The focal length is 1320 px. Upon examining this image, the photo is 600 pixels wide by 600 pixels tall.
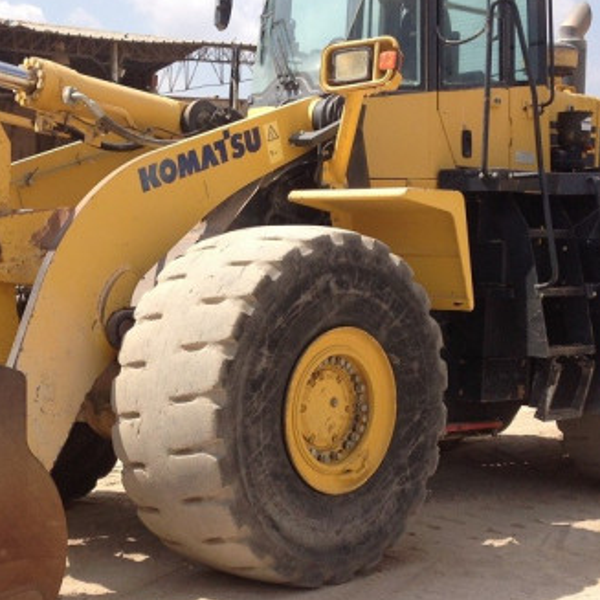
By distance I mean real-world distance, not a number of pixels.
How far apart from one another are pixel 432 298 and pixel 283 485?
1781 mm

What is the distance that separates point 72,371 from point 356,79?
6.66 ft

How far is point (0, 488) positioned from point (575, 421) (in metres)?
4.55

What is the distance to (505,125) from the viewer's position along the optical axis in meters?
7.24

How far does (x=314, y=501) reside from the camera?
5.21m

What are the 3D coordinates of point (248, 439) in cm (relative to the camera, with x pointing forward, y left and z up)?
(490, 19, -52)

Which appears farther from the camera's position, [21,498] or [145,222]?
[145,222]

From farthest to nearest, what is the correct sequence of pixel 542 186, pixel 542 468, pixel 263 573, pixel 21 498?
pixel 542 468 > pixel 542 186 > pixel 263 573 > pixel 21 498

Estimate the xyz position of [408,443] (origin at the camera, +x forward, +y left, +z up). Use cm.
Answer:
(563, -46, -61)

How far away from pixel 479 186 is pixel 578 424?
1.61 m

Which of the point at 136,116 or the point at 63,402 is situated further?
the point at 136,116

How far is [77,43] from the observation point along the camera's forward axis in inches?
791

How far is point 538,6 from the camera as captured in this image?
24.3 feet

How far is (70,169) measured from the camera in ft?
20.0

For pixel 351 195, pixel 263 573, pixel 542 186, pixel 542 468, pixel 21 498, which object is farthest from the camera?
pixel 542 468

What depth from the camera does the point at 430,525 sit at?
6.52 m

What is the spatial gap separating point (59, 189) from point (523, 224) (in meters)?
2.51

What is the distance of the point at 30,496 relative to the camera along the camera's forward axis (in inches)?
151

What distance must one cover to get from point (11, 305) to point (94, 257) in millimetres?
503

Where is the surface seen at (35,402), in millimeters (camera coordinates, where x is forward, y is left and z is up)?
(4961, 1006, -390)

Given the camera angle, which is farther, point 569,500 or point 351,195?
point 569,500

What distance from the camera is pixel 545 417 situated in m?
6.96

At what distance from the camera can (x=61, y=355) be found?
5088 millimetres
